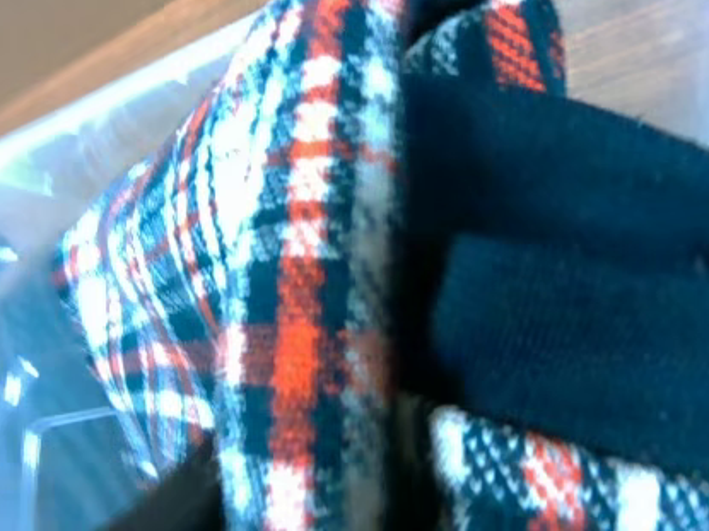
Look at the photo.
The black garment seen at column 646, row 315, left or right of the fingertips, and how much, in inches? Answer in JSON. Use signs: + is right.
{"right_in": 1.1}
